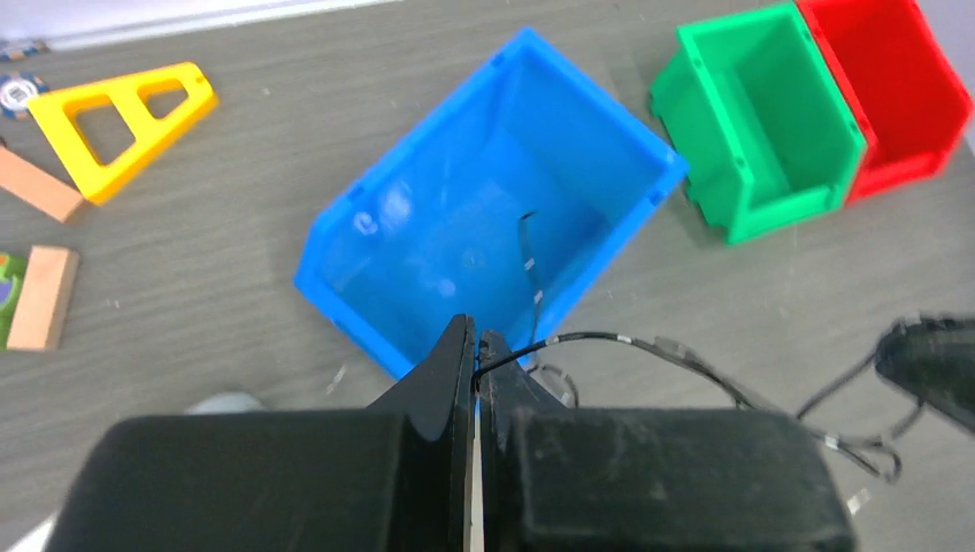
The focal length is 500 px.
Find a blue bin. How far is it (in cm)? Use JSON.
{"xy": [529, 144], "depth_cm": 43.9}
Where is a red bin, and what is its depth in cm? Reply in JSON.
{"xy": [908, 98], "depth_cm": 46.6}
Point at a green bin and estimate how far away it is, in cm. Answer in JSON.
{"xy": [746, 98], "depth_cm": 48.6}
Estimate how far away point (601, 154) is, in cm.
37.8
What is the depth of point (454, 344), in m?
0.121
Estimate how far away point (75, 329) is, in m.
0.368
